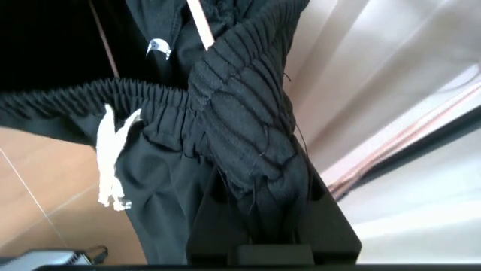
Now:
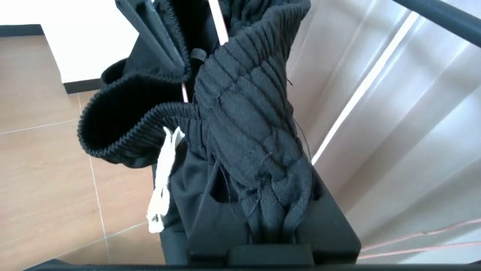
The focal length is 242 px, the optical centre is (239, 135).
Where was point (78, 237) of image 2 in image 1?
[11, 224]
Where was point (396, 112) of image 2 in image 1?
[317, 16]
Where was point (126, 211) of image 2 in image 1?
[62, 183]
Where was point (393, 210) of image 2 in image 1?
[324, 119]
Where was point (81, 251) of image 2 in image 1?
[21, 236]
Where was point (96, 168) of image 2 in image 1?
[6, 146]
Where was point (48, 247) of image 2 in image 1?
out of view
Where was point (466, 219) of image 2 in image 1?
[383, 114]
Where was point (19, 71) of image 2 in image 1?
out of view
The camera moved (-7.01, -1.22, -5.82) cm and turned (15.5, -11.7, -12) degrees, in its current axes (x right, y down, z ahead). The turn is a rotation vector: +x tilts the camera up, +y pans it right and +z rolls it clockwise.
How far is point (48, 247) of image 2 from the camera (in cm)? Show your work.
In image 1: out of view, so can't triangulate
Estimated depth ≈ 104.2 cm
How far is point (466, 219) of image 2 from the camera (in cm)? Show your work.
In image 1: (383, 114)
Lens distortion: too large to triangulate
Estimated depth ≈ 54.9 cm
